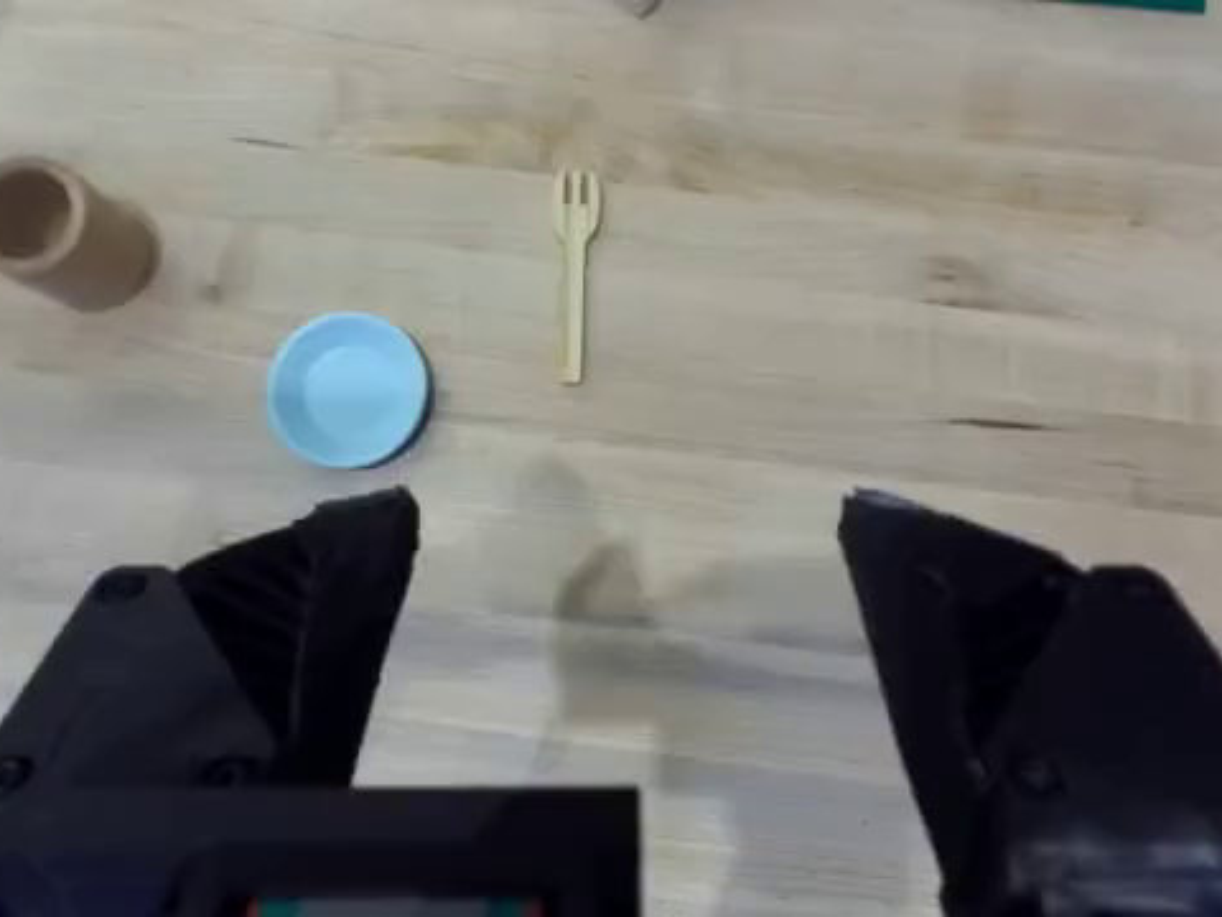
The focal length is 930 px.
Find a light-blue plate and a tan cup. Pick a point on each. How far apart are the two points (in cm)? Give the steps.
Light-blue plate: pixel (350, 378), depth ≈ 46.4 cm
Tan cup: pixel (67, 240), depth ≈ 42.1 cm
Offset across the image ≈ 13.0 cm
Depth offset = 46.4 - 42.1 = 4.3 cm
Total distance = √(offset across the image² + depth offset²) = √(13.0² + 4.3²) = 13.7 cm
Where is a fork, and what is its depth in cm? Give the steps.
Position in the image: (576, 205)
Edge pixels: (576, 171), (576, 383)
Span in the image = 383 - 171 = 212 px
Physical span ≈ 11.2 cm
Distance from the camera = focal length · physical span / span in the image = 930 · 11.2 / 212 = 49.1 cm
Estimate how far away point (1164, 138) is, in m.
0.484
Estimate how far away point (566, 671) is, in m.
0.448
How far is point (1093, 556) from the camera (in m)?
0.455
